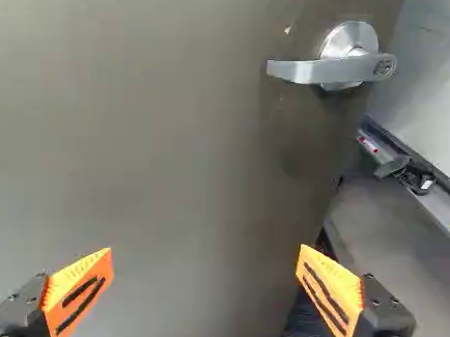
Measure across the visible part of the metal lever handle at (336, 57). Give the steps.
Real size ≈ 15.4 cm
Opposite edges: (267, 73), (378, 48)
Apparent size = √((378 − 267)² + (73 − 48)²) = 114 px
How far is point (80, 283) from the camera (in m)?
0.14
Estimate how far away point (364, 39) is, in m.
0.31
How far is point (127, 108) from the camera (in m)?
0.31
